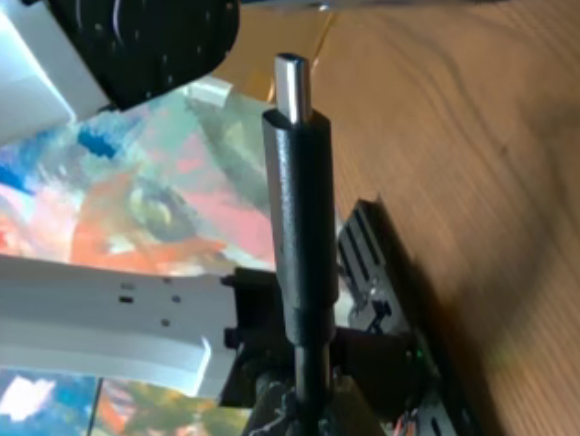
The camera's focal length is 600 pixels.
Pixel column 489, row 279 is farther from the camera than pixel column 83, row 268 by 0.061 m.
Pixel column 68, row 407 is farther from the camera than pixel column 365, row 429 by 1.117 m.
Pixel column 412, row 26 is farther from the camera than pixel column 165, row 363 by 0.265 m.
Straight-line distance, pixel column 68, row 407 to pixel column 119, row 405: 0.100 m.
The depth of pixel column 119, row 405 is 1.205 m.
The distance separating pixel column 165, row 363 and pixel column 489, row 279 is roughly 0.224 m.
